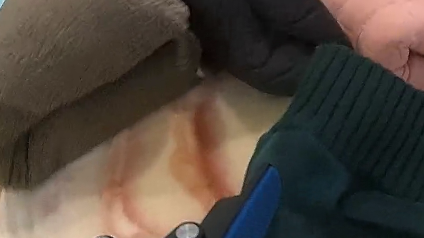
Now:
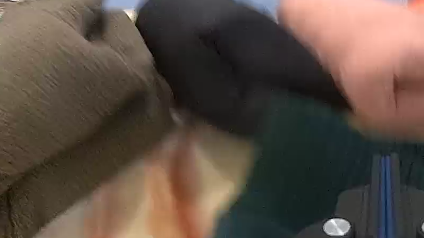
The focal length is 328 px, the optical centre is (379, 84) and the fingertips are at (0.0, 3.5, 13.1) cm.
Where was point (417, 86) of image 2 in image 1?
out of view
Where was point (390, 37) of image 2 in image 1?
[407, 10]
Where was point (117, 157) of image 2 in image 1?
[141, 105]
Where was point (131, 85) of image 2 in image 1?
[170, 31]
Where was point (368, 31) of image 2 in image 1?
[387, 3]
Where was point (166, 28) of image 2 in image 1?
out of view
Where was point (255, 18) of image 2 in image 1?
out of view
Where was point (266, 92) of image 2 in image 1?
[293, 48]
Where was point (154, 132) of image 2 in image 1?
[179, 83]
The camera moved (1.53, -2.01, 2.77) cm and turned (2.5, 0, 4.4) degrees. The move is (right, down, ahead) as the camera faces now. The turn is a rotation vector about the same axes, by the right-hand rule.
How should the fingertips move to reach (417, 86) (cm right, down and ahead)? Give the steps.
Same point in image 1: out of view, so can't triangulate
Depth: about 35.0 cm
Right of the camera = (x - centre x) * depth / focal length = (417 - 379) * 35.0 / 328 = 4.1 cm
Down from the camera = (y - centre y) * depth / focal length = (86 - 84) * 35.0 / 328 = 0.2 cm
From the fingertips = (right, down, depth) - fingertips = (4.1, 0.2, 35.0) - (0.0, 3.5, 13.1) = (4.1, -3.3, 21.9) cm
Would closing now pinch that exact spot? no
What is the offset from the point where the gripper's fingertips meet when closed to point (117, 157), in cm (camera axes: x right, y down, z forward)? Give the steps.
Same point in image 1: (141, 105)
Lens distortion: too large to triangulate
Depth: about 21.3 cm
Right of the camera: about -22.9 cm
Down from the camera: about 6.4 cm
From the fingertips = (right, down, depth) - fingertips = (-22.9, 6.4, 21.3) - (0.0, 3.5, 13.1) = (-22.9, 2.9, 8.2) cm
Would closing now pinch that exact spot? no
